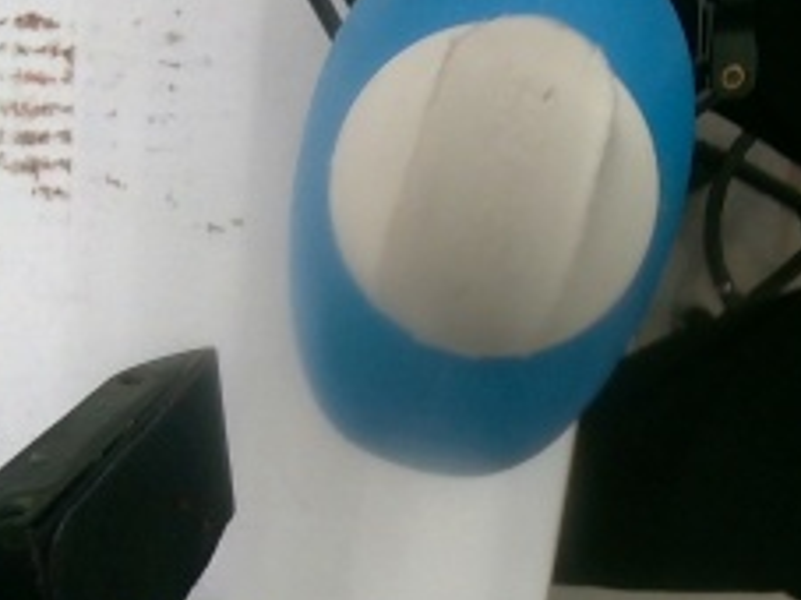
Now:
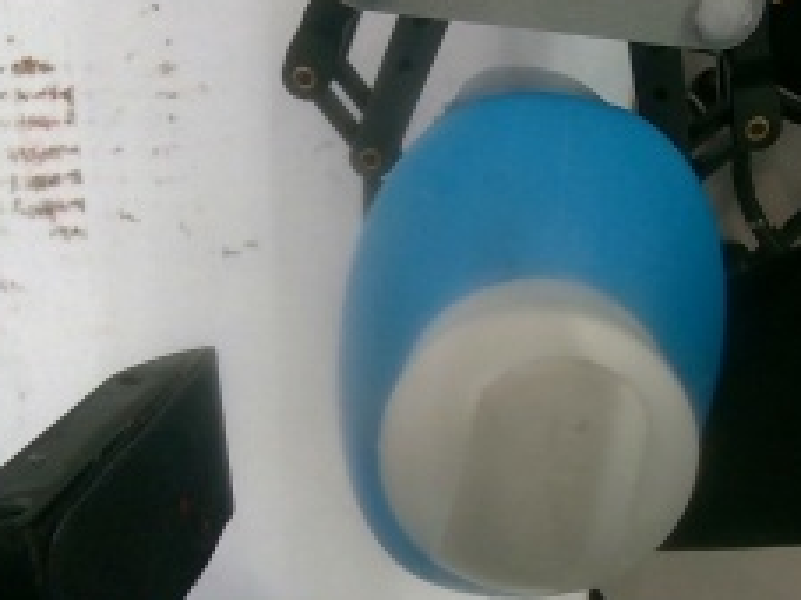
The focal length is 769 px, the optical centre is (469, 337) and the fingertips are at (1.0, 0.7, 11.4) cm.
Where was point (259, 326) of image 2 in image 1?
[236, 306]
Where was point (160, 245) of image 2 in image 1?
[144, 214]
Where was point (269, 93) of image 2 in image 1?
[273, 73]
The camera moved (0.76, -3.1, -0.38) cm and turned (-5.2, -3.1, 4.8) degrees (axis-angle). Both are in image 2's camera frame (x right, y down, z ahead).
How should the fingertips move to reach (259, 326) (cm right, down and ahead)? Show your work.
In image 1: (236, 306)
Lens distortion: small
Corrected for the turn = (236, 306) rotated by (5.2, 3.1, -4.8) degrees = (275, 254)
Disparity in y = 254 − 326 = -72 px
Pixels from centre = 254 − 337 = -83 px
Depth = (focal length × move down − pixels from centre × move ahead) / disparity = (769 × (-3.1) − (-83) × (-0.38)) / (-72) = (-2383.9 − 31.54) / (-72) = -2415.44 / (-72) = 33.5 cm
Right of the camera = (x − centre x) × depth / focal length = (259 − 469) × 33.5 / 769 = -9.1 cm
Down from the camera = (y − centre y) × depth / focal length = (326 − 337) × 33.5 / 769 = -0.5 cm
Offset = (right, down, depth) − fingertips = (-9.1, -0.5, 33.5) − (1.0, 0.7, 11.4) = (-10.1, -1.2, 22.1) cm
Between the fingers? no
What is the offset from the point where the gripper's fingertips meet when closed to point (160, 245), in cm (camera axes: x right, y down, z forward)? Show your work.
In image 1: (144, 214)
Lens distortion: small
Corrected for the turn = (144, 214) rotated by (5.2, 3.1, -4.8) degrees = (175, 171)
Disparity in y = 171 − 245 = -74 px
Pixels from centre = 171 − 337 = -166 px
Depth = (focal length × move down − pixels from centre × move ahead) / disparity = (769 × (-3.1) − (-166) × (-0.38)) / (-74) = (-2383.9 − 63.08) / (-74) = -2446.98 / (-74) = 33.1 cm
Right of the camera = (x − centre x) × depth / focal length = (160 − 469) × 33.1 / 769 = -13.3 cm
Down from the camera = (y − centre y) × depth / focal length = (245 − 337) × 33.1 / 769 = -4.0 cm
Offset = (right, down, depth) − fingertips = (-13.3, -4.0, 33.1) − (1.0, 0.7, 11.4) = (-14.3, -4.7, 21.7) cm
Between the fingers? no
